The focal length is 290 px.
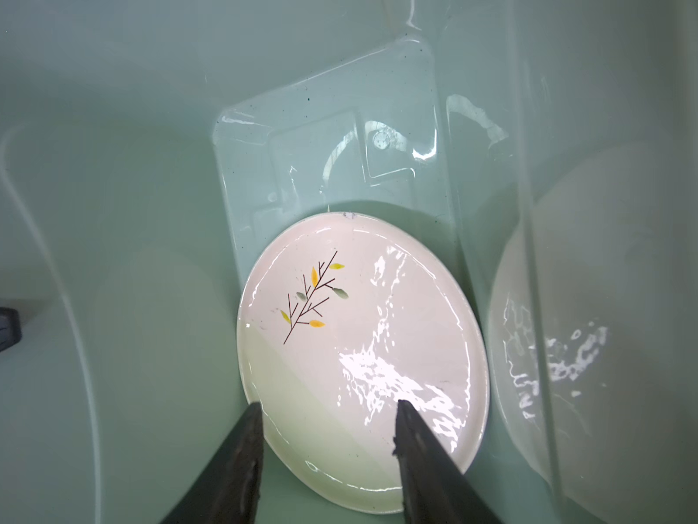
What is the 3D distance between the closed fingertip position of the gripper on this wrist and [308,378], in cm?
16.6

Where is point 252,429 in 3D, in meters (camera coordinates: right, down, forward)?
(-0.028, 0.045, 0.084)

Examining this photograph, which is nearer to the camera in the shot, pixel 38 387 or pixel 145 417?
pixel 38 387

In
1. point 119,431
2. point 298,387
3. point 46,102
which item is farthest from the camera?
point 298,387

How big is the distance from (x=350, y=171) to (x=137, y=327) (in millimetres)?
193

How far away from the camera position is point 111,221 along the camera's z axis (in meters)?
0.186

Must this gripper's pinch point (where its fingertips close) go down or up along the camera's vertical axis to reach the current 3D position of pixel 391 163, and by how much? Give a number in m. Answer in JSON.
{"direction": "up", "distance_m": 0.119}

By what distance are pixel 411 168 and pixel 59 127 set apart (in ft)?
0.761

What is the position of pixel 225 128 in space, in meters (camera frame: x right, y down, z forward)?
(-0.111, -0.112, 0.250)

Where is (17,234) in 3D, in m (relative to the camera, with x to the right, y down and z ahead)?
(-0.183, -0.014, 0.146)

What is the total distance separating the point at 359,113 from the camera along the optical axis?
22.1cm

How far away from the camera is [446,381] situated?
20.6 centimetres

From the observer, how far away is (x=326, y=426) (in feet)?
0.797

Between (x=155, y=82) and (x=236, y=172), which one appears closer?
(x=155, y=82)

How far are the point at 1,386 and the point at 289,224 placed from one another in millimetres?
197

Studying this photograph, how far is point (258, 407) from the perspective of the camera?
105 mm

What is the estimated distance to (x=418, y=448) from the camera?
0.264 ft

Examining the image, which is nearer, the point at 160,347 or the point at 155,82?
the point at 155,82

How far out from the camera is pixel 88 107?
0.170 m

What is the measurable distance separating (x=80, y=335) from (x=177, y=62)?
177 mm

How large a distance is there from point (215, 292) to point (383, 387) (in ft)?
0.535

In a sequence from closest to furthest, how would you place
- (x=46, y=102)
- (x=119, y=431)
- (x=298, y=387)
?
1. (x=46, y=102)
2. (x=119, y=431)
3. (x=298, y=387)

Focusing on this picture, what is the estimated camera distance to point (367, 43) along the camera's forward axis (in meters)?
0.200

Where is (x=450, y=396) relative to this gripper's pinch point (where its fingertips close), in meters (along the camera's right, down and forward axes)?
(0.074, 0.034, 0.105)

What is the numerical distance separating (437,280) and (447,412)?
0.080 metres

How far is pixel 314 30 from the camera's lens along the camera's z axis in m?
0.188

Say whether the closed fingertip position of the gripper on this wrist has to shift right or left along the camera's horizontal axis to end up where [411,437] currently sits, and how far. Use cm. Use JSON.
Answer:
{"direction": "right", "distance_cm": 2.5}
